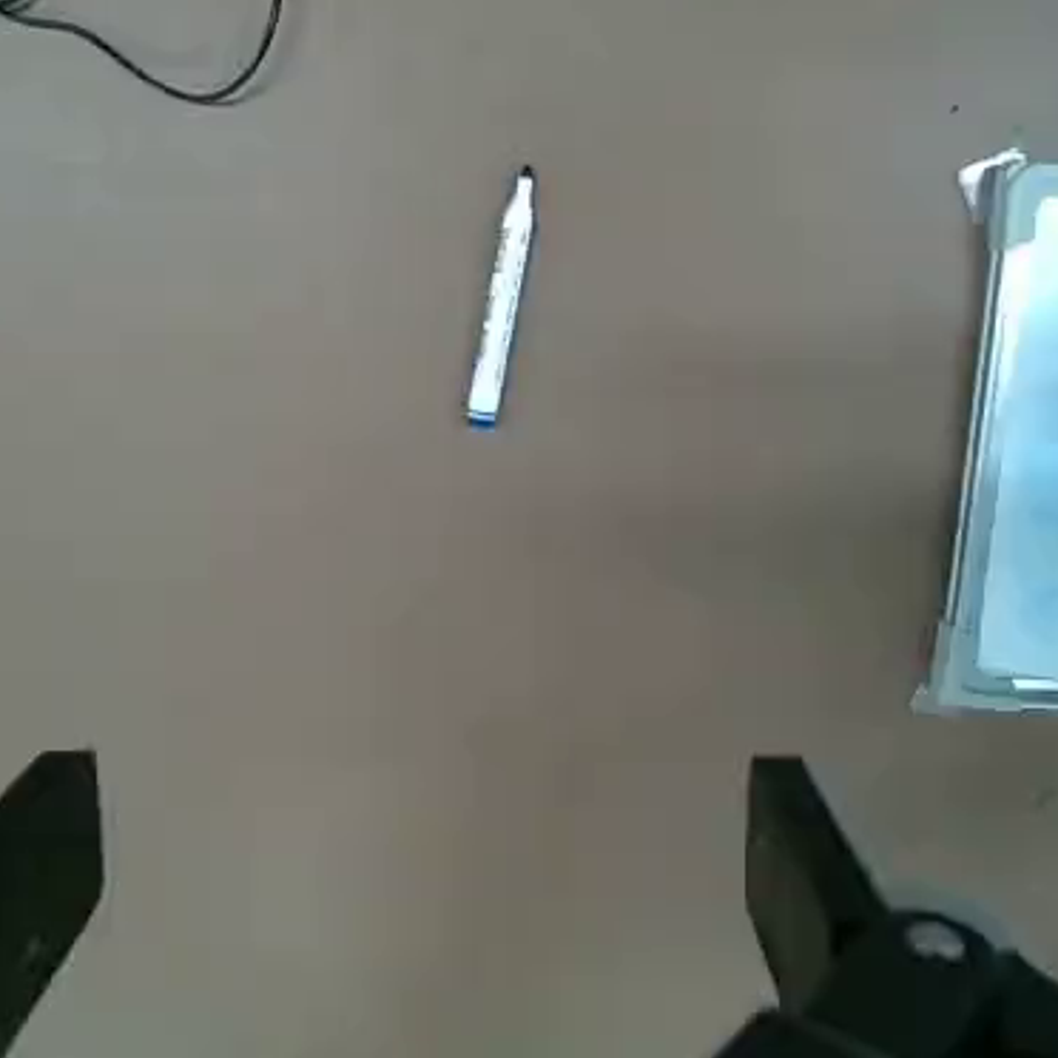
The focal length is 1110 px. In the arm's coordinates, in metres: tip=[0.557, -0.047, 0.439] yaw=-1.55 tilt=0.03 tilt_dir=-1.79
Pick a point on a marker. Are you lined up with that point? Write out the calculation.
Marker: at (501, 291)
Where the gripper would land: (458, 398)
Gap right in the picture: about 0.022 m
Gap up in the picture: about 0.057 m
Picture right, in the arm's axes = (cos(yaw), sin(yaw)) = (cos(-1.55), sin(-1.55)) = (0.021, -1.000)
Picture up, in the arm's axes = (-sin(yaw), cos(yaw)) = (1.000, 0.021)
Move = gap right * picture right + gap up * picture up = 0.022 * (0.021, -1.000) + 0.057 * (1.000, 0.021) = (0.057, -0.021) m
Target = tip + move = (0.557, -0.047) + (0.057, -0.021) = (0.614, -0.068) m
Distance to move = sqrt(0.057^2 + (-0.021)^2) = 0.061 m
Lined up (within 0.02 m)? 0.061 >= 0.02, so no
